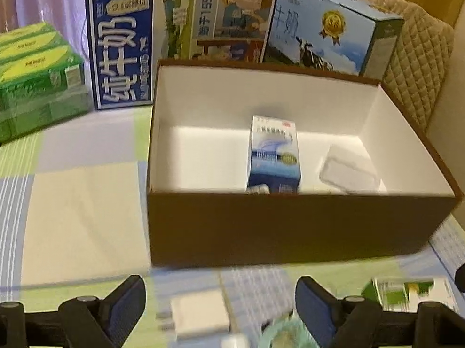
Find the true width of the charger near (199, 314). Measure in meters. My estimate is 0.053 meters.
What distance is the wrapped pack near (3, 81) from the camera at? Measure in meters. Looks like 0.409 meters.
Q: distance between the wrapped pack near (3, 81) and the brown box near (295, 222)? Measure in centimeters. roughly 43.0 centimeters
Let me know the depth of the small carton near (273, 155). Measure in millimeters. 445 millimeters from the camera.
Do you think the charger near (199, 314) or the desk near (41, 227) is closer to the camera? Pretty sure it's the charger.
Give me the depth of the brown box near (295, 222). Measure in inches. About 12.8 inches from the camera.
